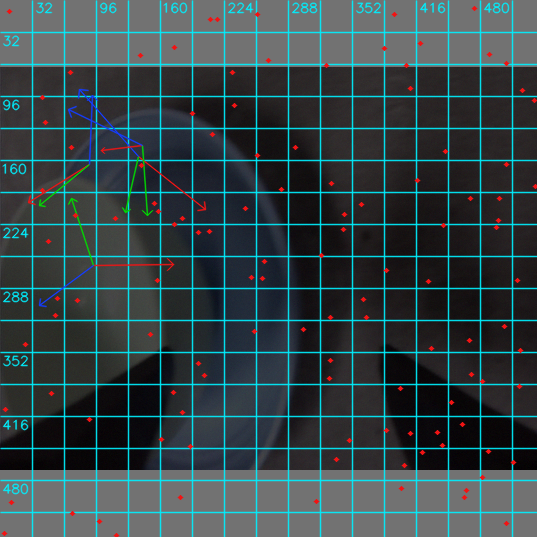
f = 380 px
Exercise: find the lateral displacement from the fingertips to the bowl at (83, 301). 114 mm to the left
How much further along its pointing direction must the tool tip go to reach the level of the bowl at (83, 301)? about 98 mm
